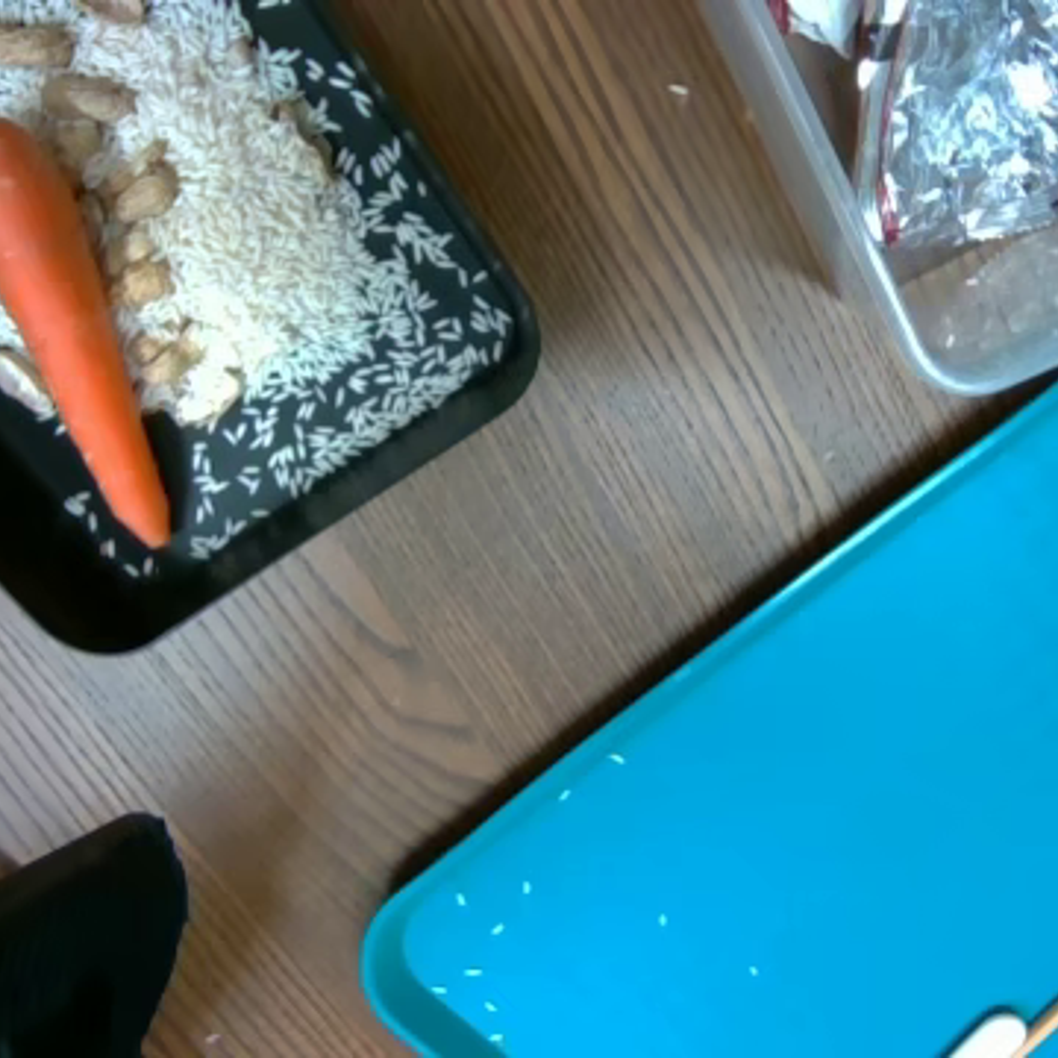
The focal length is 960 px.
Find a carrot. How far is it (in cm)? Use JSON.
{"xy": [10, 195], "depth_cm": 26.1}
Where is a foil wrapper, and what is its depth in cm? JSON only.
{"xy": [991, 130], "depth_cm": 28.3}
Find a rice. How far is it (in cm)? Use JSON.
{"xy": [286, 295], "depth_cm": 30.5}
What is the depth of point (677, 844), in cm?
38.5
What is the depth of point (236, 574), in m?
0.33
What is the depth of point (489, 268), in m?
0.31
